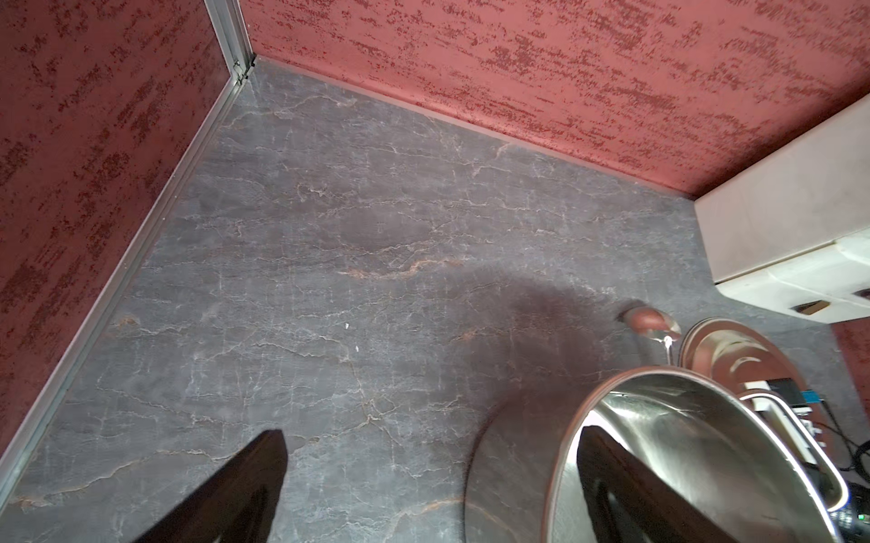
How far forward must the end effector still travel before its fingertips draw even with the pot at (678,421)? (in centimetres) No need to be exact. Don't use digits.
Sixteen centimetres.
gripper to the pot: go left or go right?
Right.
